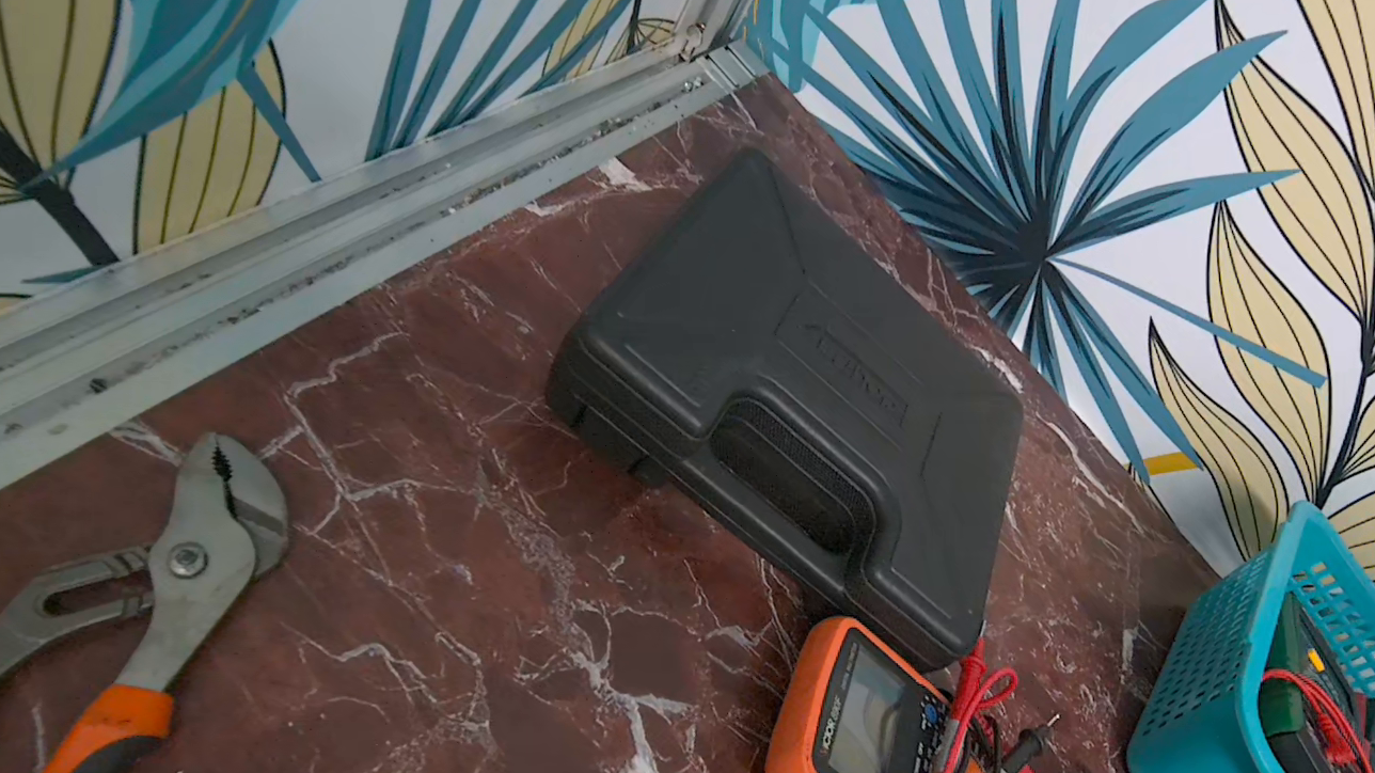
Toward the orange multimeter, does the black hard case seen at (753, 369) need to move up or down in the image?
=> down
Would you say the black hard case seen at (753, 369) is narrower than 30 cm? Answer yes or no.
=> yes
